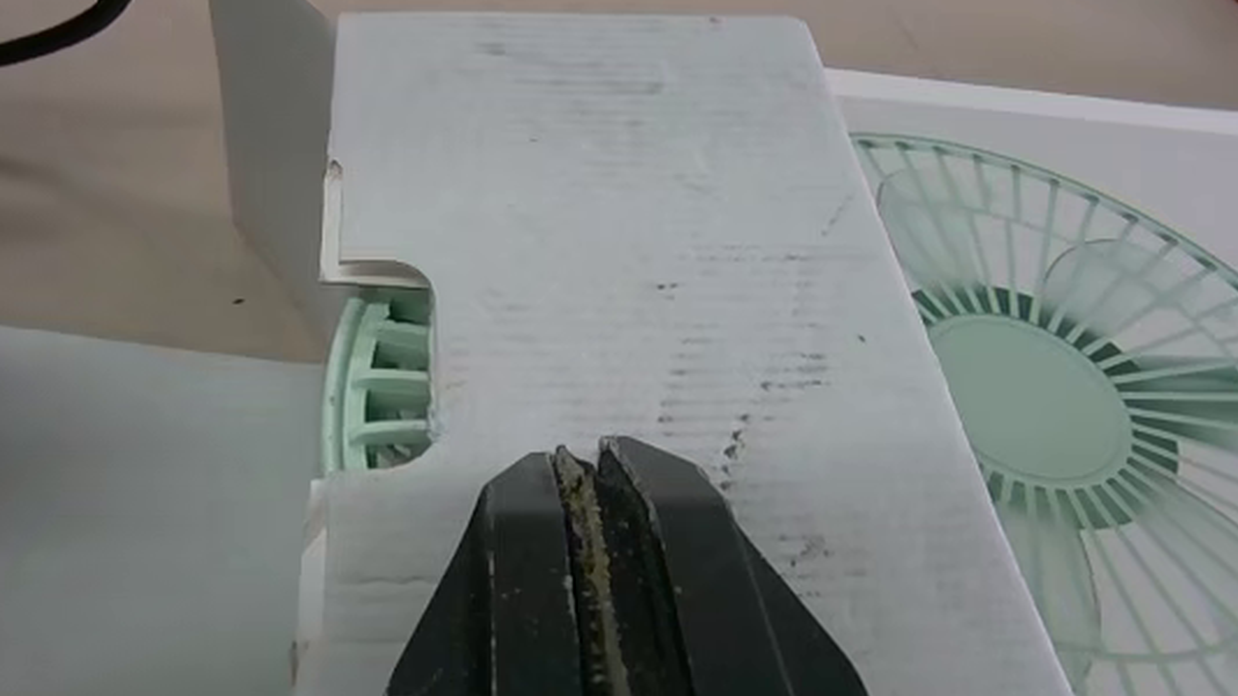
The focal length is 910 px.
The width across the pale green plastic fan works out to 13 millimetres.
